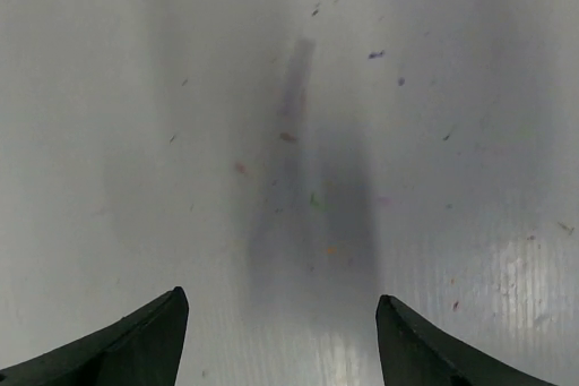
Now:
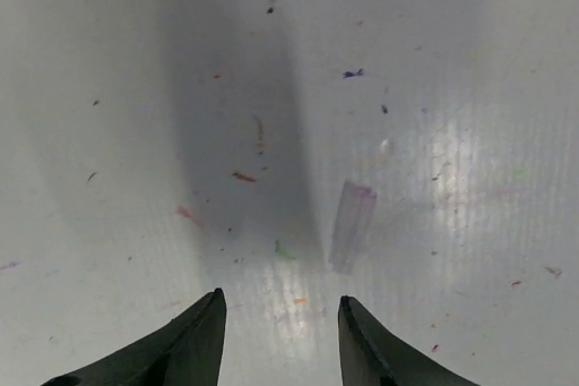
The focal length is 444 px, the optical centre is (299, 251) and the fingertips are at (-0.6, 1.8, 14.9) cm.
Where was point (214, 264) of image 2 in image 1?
[258, 213]
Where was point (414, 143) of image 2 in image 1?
[426, 108]
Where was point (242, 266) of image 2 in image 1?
[281, 216]
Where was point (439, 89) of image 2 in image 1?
[445, 66]
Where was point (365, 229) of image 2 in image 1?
[386, 182]
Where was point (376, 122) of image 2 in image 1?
[393, 92]
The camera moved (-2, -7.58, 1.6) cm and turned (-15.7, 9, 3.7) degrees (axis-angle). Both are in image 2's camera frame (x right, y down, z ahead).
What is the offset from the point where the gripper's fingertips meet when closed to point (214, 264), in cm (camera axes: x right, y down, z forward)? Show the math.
Same point in image 1: (258, 213)
Lens distortion: small
Corrected for the turn = (258, 213) rotated by (15.7, -9, -3.7) degrees = (174, 86)
Parallax in y = 86 − 264 = -178 px
Pixels from centre = 86 − 251 = -165 px
Depth = (focal length × move down − pixels from centre × move ahead) ÷ parallax = (444 × (-7.58) − (-165) × 1.6) ÷ (-178) = (-3365.52 − (-264)) ÷ (-178) = -3101.52 ÷ (-178) = 17.4 cm
Right of the camera = (x − centre x) × depth ÷ focal length = (214 − 299) × 17.4 ÷ 444 = -3.3 cm
Down from the camera = (y − centre y) × depth ÷ focal length = (264 − 251) × 17.4 ÷ 444 = 0.5 cm
Offset = (right, down, depth) − fingertips = (-3.3, 0.5, 17.4) − (-0.6, 1.8, 14.9) = (-2.7, -1.3, 2.5) cm
Between the fingers? no
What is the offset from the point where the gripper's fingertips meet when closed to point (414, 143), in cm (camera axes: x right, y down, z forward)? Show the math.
Same point in image 1: (426, 108)
Lens distortion: small
Corrected for the turn = (426, 108) rotated by (15.7, -9, -3.7) degrees = (351, -43)
Parallax in y = -43 − 143 = -186 px
Pixels from centre = -43 − 251 = -294 px
Depth = (focal length × move down − pixels from centre × move ahead) ÷ parallax = (444 × (-7.58) − (-294) × 1.6) ÷ (-186) = (-3365.52 − (-470.4)) ÷ (-186) = -2895.12 ÷ (-186) = 15.6 cm
Right of the camera = (x − centre x) × depth ÷ focal length = (414 − 299) × 15.6 ÷ 444 = 4.0 cm
Down from the camera = (y − centre y) × depth ÷ focal length = (143 − 251) × 15.6 ÷ 444 = -3.8 cm
Offset = (right, down, depth) − fingertips = (4.0, -3.8, 15.6) − (-0.6, 1.8, 14.9) = (4.6, -5.6, 0.7) cm
Between the fingers? no
